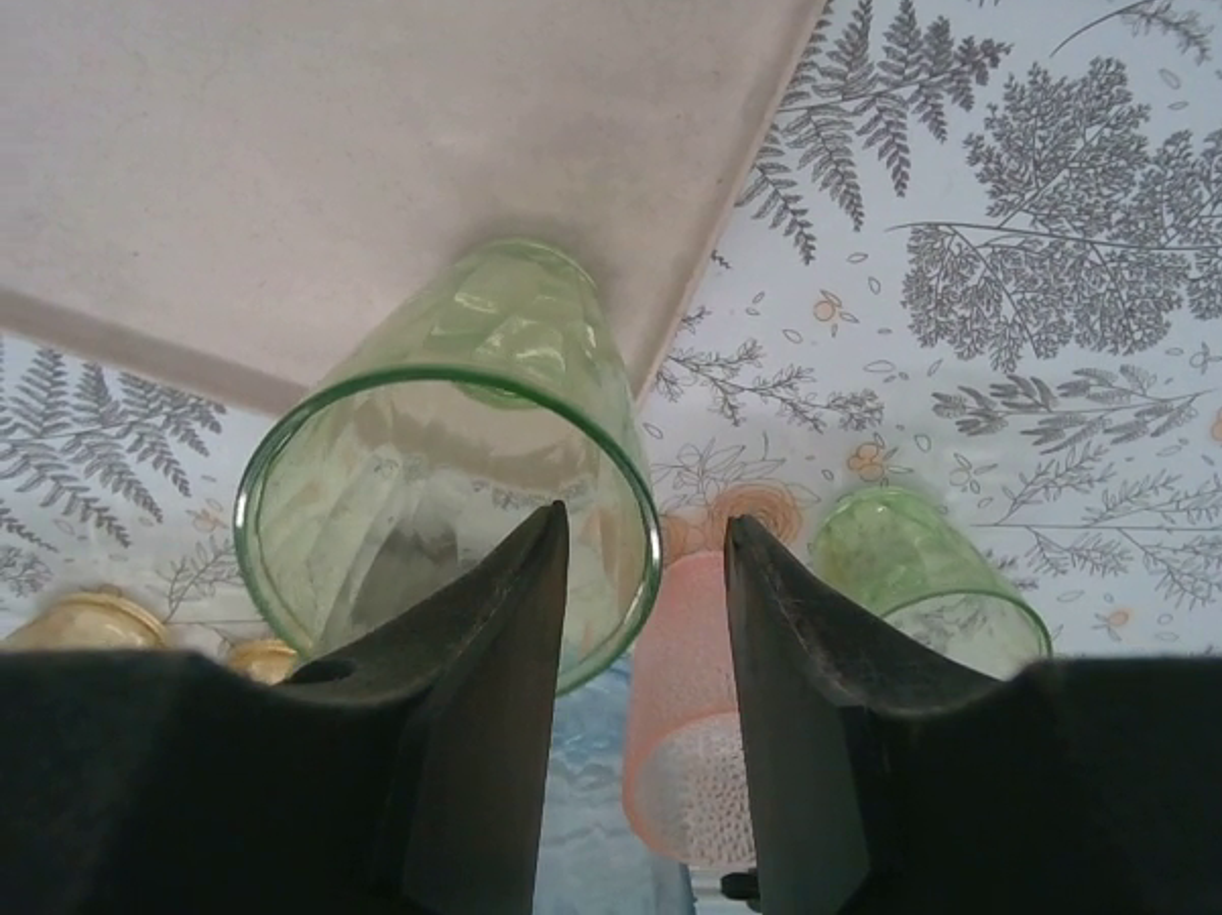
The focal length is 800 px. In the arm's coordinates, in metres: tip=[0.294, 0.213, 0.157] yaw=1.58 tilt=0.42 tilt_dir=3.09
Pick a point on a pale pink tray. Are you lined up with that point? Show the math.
Pale pink tray: pixel (265, 133)
Where the gripper would land: (641, 303)
Gap right in the image ≈ -0.117 m
Gap up in the image ≈ 0.057 m
Image right, in the arm's axes = (cos(yaw), sin(yaw)) = (cos(1.58), sin(1.58)) = (-0.009, 1.000)
Image up, in the arm's axes = (-sin(yaw), cos(yaw)) = (-1.000, -0.009)
Move = gap right * image right + gap up * image up = -0.117 * (-0.009, 1.000) + 0.057 * (-1.000, -0.009) = (-0.056, -0.118) m
Target = tip + move = (0.294, 0.213) + (-0.056, -0.118) = (0.238, 0.095) m
Length of the move = sqrt((-0.056)^2 + (-0.118)^2) = 0.131 m
Lined up (within 0.02 m)? 0.131 >= 0.02, so no
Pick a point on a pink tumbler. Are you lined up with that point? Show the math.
Pink tumbler: pixel (684, 765)
Where the gripper would land: (641, 303)
Gap right in the image ≈ 0.014 m
Gap up in the image ≈ -0.146 m
Image right, in the arm's axes = (cos(yaw), sin(yaw)) = (cos(1.58), sin(1.58)) = (-0.009, 1.000)
Image up, in the arm's axes = (-sin(yaw), cos(yaw)) = (-1.000, -0.009)
Move = gap right * image right + gap up * image up = 0.014 * (-0.009, 1.000) + (-0.146) * (-1.000, -0.009) = (0.146, 0.015) m
Target = tip + move = (0.294, 0.213) + (0.146, 0.015) = (0.440, 0.228) m
Length of the move = sqrt(0.146^2 + 0.015^2) = 0.147 m
Lined up (within 0.02 m)? 0.147 >= 0.02, so no
